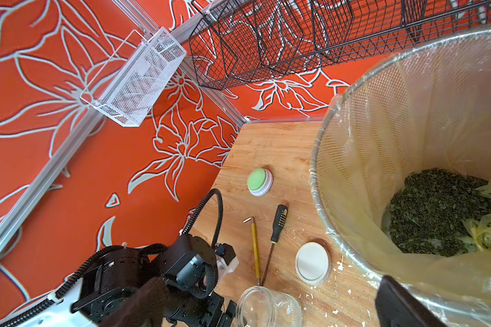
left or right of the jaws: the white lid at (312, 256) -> right
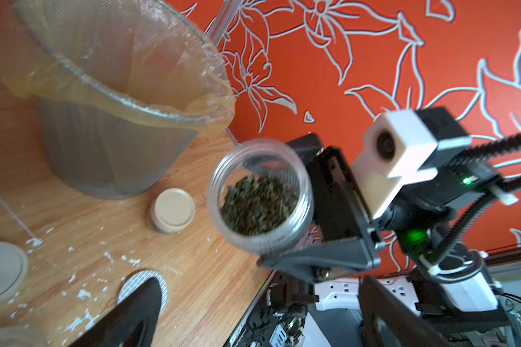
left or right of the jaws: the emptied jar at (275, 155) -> right
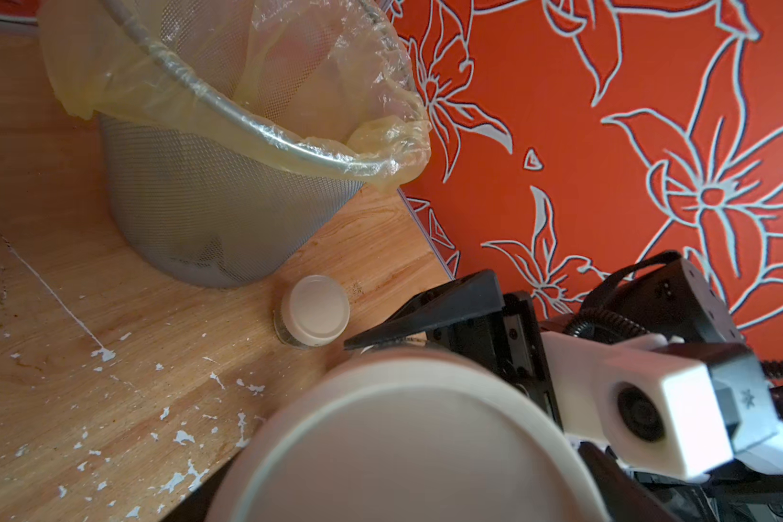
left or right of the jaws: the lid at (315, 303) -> left
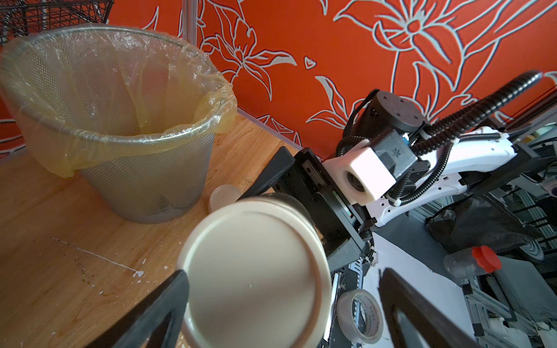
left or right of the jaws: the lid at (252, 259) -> left
